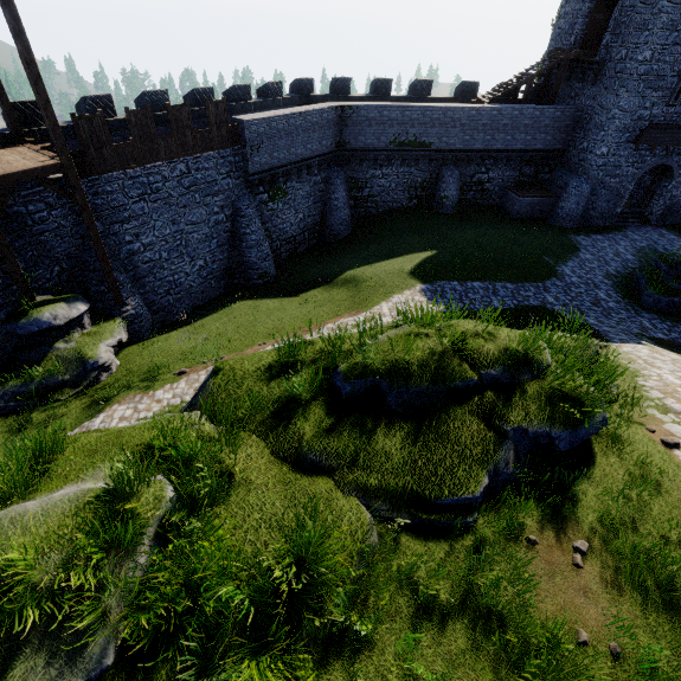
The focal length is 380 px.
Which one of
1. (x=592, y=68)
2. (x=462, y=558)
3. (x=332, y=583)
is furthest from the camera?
(x=592, y=68)

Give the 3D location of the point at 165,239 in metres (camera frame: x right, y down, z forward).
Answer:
(-8.78, -5.04, 18.60)

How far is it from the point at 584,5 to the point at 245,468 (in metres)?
36.2

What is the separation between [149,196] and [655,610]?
2040 cm

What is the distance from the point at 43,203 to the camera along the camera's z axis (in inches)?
548

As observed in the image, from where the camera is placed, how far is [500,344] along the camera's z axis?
295 inches

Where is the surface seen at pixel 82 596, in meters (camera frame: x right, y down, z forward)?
(-2.78, 2.75, 3.96)

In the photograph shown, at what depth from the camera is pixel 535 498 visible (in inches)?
259

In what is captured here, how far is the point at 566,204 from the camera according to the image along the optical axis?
27.2m

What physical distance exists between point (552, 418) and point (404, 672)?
14.8ft

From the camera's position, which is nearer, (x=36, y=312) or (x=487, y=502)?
(x=487, y=502)

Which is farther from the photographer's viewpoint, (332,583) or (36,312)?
(36,312)

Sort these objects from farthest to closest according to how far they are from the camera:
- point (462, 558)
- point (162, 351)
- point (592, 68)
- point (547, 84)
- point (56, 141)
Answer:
point (547, 84)
point (592, 68)
point (162, 351)
point (56, 141)
point (462, 558)

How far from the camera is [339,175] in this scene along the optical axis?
26.4 meters

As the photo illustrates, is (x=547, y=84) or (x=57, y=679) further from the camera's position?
(x=547, y=84)

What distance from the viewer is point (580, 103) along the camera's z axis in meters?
26.7

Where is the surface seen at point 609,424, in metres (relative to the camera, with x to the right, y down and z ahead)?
(5.39, 1.69, 7.85)

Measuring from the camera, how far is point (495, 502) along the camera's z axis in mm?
6456

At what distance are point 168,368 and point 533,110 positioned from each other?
2812 cm

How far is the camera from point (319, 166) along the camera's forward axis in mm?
25307

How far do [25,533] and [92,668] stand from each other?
1.66m

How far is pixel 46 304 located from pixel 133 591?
44.8 feet

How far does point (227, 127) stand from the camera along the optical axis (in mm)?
18781
